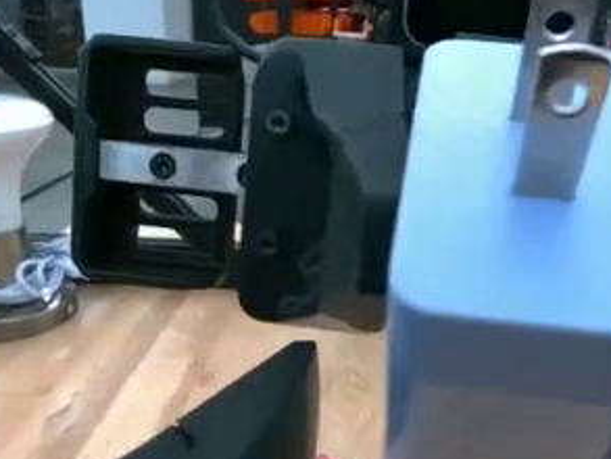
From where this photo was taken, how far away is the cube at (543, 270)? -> 2.4 in from the camera.
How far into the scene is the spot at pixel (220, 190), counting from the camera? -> I'd say 6.3 in.
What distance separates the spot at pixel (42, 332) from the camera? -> Estimated at 21.6 in.
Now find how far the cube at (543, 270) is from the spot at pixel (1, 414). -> Estimated: 17.9 in.
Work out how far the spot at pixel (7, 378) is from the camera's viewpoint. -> Estimated at 19.1 in.
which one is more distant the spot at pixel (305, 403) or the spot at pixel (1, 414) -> The spot at pixel (1, 414) is deeper.
